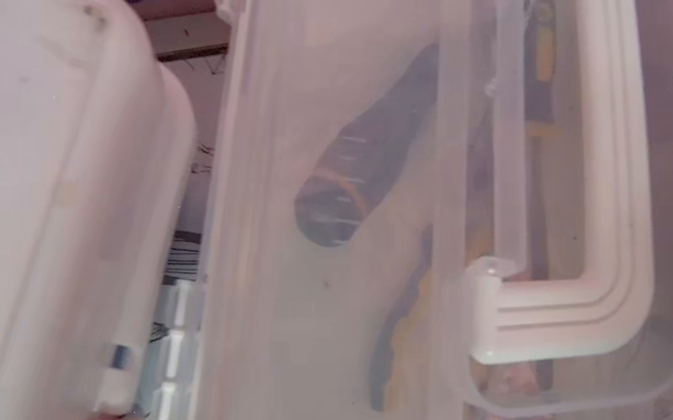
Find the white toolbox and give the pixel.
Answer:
[334, 334]

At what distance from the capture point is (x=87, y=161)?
0.360 ft

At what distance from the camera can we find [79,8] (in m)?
0.120

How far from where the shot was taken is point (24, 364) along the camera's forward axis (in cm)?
9.5

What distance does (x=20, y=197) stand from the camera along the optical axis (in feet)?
0.344

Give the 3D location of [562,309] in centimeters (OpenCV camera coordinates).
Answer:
(5.2, 2.2, 11.5)

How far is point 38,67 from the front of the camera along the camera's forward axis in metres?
0.114

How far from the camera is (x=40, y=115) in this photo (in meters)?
0.111

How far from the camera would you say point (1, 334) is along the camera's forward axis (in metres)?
0.096

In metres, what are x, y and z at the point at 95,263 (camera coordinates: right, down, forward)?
(-0.059, 0.012, 0.112)

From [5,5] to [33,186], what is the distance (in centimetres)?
4.5

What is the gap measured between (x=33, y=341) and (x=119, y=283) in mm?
36

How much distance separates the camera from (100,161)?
11.1 cm
